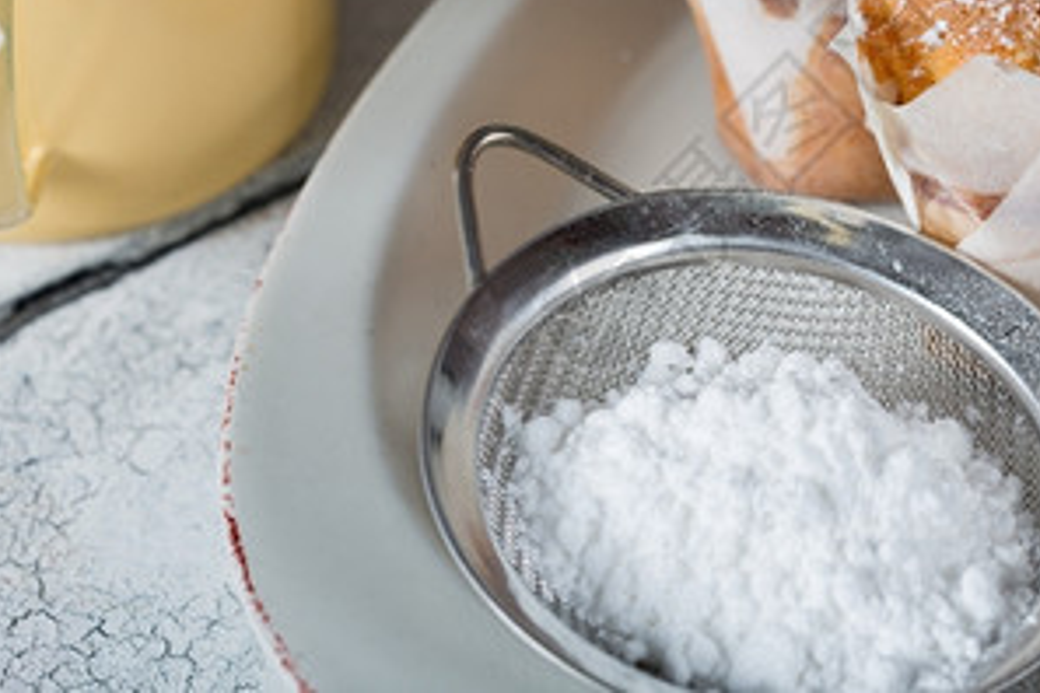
Along the viewing direction, how far away is the sieve handle near (534, 152), in inches?
Somewhere near 22.8 inches.
From the camera's point of view, which is nearer: the point at (607, 99) or the paper muffin wrapper near (1038, 155)?
Should be the paper muffin wrapper near (1038, 155).
What distance separates the sieve handle near (534, 152) from the paper muffin wrapper near (1038, 155), in inches?
approx 3.3 inches
Report the depth value at the point at (236, 103). (in inches)
Approximately 24.0 inches.
From this vantage point, how far off is the point at (120, 313), in inches?
The point at (120, 313) sits about 24.1 inches away.
what is distance of the point at (89, 267) to the camera
(in inches)
Close to 24.3 inches.
Compute the norm of the vector from the point at (607, 99) to the point at (89, 267). (in inches)
It comes to 3.8 inches.
